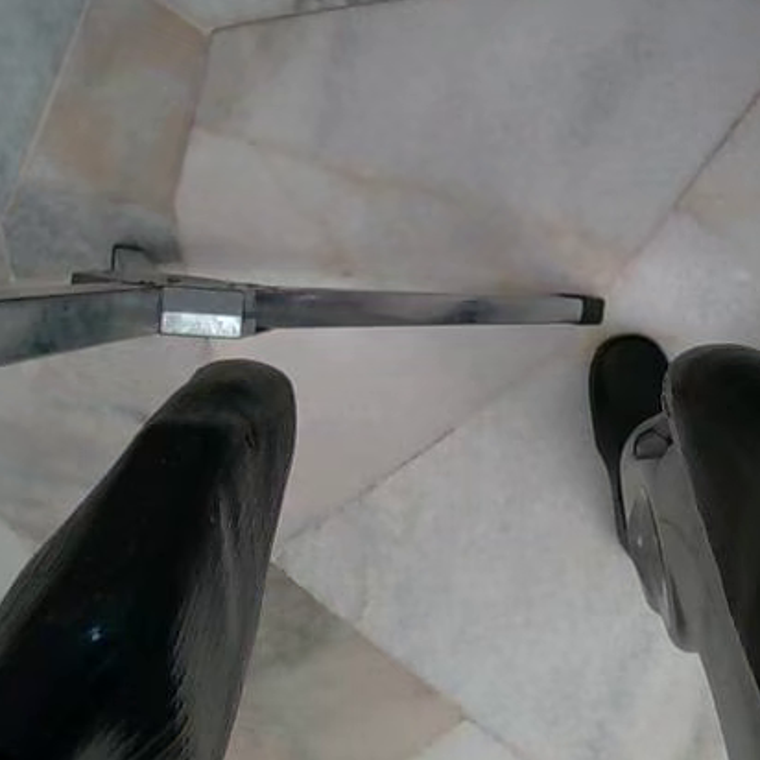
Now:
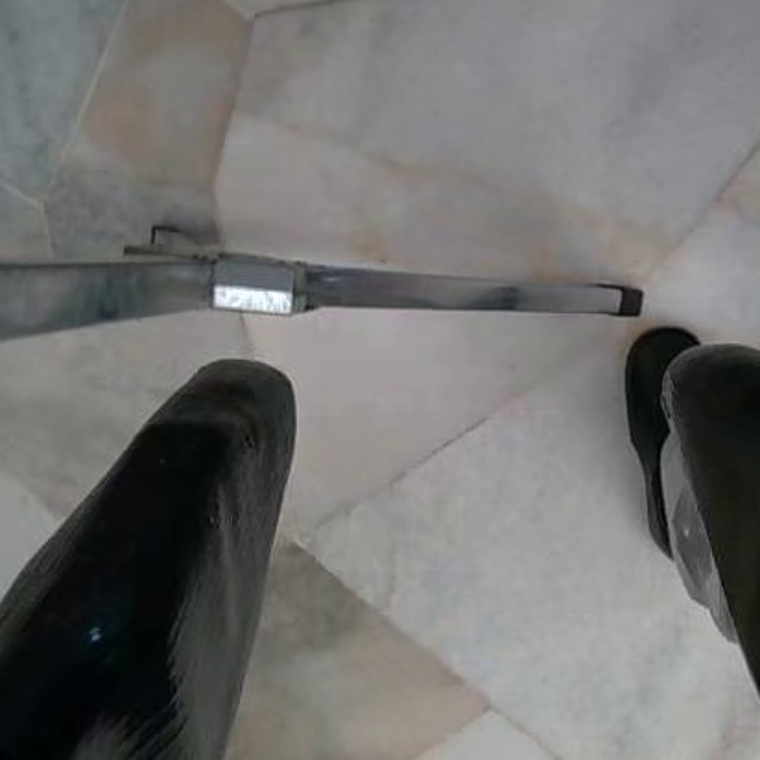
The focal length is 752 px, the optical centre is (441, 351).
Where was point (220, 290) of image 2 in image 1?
[168, 316]
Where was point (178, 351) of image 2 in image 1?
[142, 369]
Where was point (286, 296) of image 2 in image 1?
[236, 319]
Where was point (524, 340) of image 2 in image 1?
[489, 350]
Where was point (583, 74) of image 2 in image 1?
[540, 86]
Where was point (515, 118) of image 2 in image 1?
[474, 131]
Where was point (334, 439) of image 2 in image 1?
[302, 454]
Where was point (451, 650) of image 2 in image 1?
[424, 661]
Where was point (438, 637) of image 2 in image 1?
[411, 649]
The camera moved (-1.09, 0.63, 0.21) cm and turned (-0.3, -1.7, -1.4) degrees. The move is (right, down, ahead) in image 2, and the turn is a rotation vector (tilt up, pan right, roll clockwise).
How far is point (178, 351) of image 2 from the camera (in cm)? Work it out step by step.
Match in image 1: (142, 369)
Lens distortion: small
Without the rotation = (142, 369) rotated by (0.3, 1.7, 1.4) degrees = (167, 358)
Parallax in x = 167 − 178 = -11 px
Pixels from centre = 167 − 441 = -274 px
Depth = (focal length × move right − pixels from centre × move ahead) ÷ parallax = (752 × (-1.09) − (-274) × 0.21) ÷ (-11) = (-819.68 − (-57.54)) ÷ (-11) = -762.14 ÷ (-11) = 69.3 cm
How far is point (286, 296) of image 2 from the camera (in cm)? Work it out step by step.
Match in image 1: (236, 319)
Lens distortion: small
Without the rotation = (236, 319) rotated by (0.3, 1.7, 1.4) degrees = (261, 311)
Parallax in x = 261 − 286 = -25 px
Pixels from centre = 261 − 441 = -180 px
Depth = (focal length × move right − pixels from centre × move ahead) ÷ parallax = (752 × (-1.09) − (-180) × 0.21) ÷ (-25) = (-819.68 − (-37.8)) ÷ (-25) = -781.88 ÷ (-25) = 31.3 cm
